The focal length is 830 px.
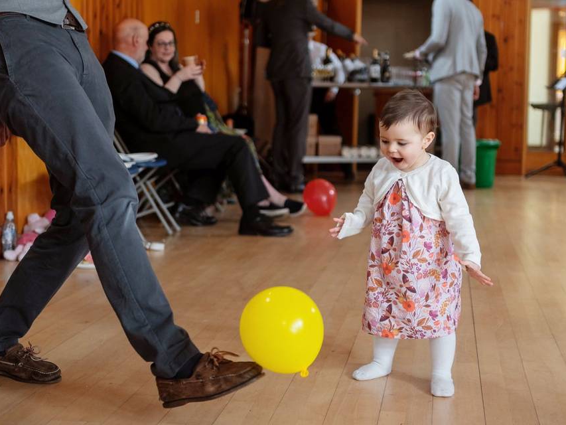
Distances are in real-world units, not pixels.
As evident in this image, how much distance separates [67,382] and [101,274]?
59 cm

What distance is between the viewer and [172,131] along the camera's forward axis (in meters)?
5.04

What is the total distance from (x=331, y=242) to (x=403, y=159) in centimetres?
258

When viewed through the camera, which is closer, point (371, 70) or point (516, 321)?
point (516, 321)

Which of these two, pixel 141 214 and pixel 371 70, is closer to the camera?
pixel 141 214

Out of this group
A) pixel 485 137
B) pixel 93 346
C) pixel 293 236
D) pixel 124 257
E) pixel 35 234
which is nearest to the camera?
pixel 124 257

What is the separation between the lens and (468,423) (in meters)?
2.04

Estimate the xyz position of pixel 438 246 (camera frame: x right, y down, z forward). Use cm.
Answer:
(42, 9, 225)

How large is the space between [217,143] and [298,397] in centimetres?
307

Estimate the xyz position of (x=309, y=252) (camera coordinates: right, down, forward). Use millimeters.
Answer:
(142, 216, 4451)

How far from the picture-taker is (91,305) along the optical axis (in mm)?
3209

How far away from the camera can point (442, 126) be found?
782cm

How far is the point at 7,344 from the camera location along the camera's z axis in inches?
91.2

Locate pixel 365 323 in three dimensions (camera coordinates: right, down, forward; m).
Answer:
(0.23, 0.31, 2.35)

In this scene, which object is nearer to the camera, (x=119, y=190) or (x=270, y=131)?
(x=119, y=190)

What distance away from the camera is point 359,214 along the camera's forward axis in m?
2.33

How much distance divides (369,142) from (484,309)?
711 cm

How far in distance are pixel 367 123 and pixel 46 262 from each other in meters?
8.42

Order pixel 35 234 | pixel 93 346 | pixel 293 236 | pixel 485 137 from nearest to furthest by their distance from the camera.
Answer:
1. pixel 93 346
2. pixel 35 234
3. pixel 293 236
4. pixel 485 137

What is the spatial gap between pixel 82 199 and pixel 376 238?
2.79 feet

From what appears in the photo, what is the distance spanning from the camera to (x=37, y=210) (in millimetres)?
4548

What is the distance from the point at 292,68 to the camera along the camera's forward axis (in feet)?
23.6

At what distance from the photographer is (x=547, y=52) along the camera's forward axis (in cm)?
945
